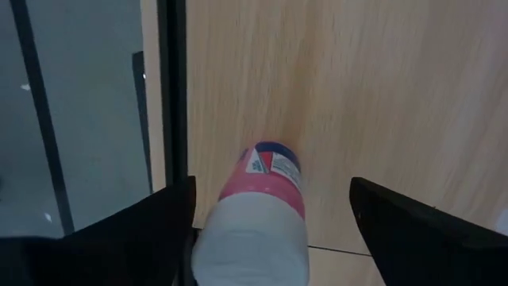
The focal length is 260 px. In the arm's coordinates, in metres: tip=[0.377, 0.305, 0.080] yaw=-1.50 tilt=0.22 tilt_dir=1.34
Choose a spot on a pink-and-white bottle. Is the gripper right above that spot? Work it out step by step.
Pink-and-white bottle: at (258, 208)
Spot straight below the gripper: (279, 190)
Error right in the picture ~ -0.002 m
Error up in the picture ~ 0.009 m, after correcting for the viewing angle (in raw pixels, the point is below the landing spot)
Picture right, in the arm's axes = (cos(yaw), sin(yaw)) = (cos(-1.50), sin(-1.50)) = (0.071, -0.997)
Picture up, in the arm's axes = (-sin(yaw), cos(yaw)) = (0.997, 0.071)
Move = error right * picture right + error up * picture up = -0.002 * (0.071, -0.997) + 0.009 * (0.997, 0.071) = (0.009, 0.003) m
Goal = tip + move = (0.377, 0.305) + (0.009, 0.003) = (0.386, 0.308) m
Length of the move = sqrt(0.009**2 + 0.003**2) = 0.009 m
Lined up (within 0.02 m)? 0.009 < 0.02, so yes
